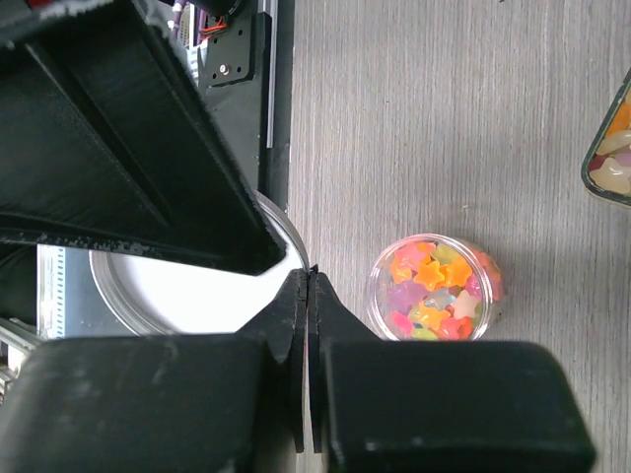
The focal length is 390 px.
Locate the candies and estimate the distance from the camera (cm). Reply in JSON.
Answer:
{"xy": [434, 290], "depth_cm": 27.3}

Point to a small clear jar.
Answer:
[493,276]

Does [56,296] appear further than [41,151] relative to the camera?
Yes

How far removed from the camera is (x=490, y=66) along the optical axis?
11.09 inches

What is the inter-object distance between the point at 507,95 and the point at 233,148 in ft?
0.920

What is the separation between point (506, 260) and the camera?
278mm

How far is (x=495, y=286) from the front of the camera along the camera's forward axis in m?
0.261

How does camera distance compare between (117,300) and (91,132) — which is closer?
(91,132)

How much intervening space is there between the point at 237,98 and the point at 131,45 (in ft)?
1.191

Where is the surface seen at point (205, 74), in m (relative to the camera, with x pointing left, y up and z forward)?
(0.131, 0.190, 0.451)

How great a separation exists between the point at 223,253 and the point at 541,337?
248 millimetres

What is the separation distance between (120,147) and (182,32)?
46.4 centimetres

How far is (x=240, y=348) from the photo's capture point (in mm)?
34

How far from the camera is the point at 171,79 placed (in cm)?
9.1

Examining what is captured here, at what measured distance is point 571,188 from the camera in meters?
0.255

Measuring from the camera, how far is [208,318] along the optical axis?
169 millimetres

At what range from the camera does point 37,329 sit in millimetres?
757

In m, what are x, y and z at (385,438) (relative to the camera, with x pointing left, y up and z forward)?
(-0.005, -0.016, 0.029)

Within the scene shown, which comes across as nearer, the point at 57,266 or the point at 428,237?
the point at 428,237
